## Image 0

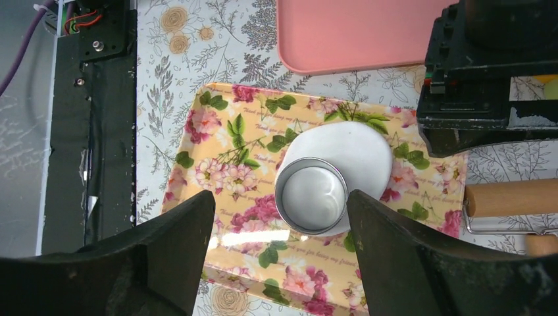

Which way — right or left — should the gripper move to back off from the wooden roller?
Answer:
Left
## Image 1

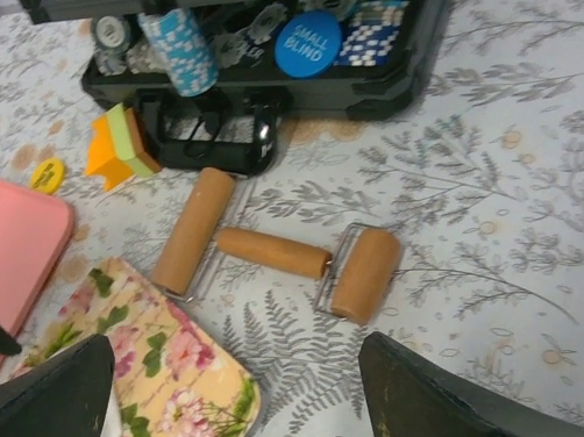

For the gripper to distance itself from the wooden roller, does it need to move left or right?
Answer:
Right
